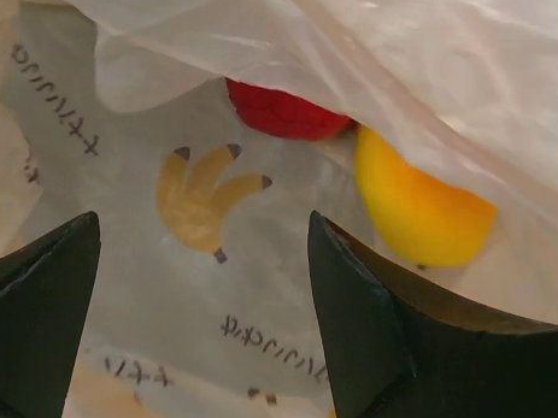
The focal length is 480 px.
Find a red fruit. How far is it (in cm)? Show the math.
Pixel: (287, 111)
Edge pixels: (229, 97), (337, 133)
Apparent span = sqrt((337 - 229)^2 + (133 - 97)^2) = 114 px
Actual span ≈ 5.1 cm
Distance = focal length * actual span / apparent span = 480 * 5.1 / 114 = 21.5 cm
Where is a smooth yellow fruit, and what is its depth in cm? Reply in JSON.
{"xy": [420, 207], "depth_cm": 19.1}
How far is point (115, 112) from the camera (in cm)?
25.6
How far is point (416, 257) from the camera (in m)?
0.202
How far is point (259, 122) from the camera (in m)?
0.211
